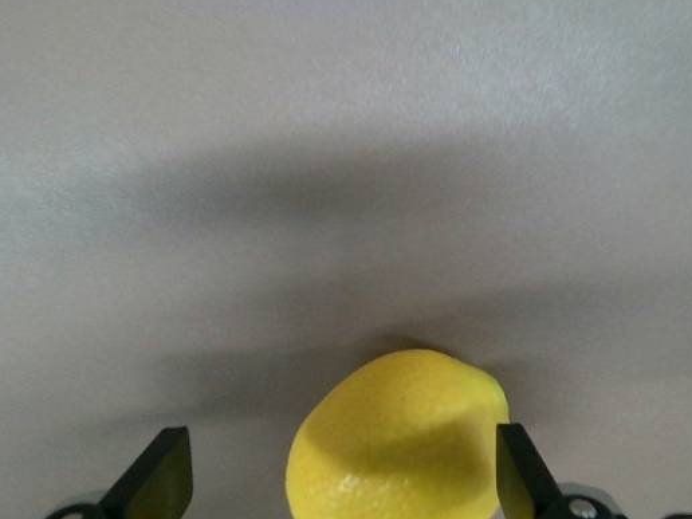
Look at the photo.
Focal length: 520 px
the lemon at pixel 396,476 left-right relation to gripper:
Right.
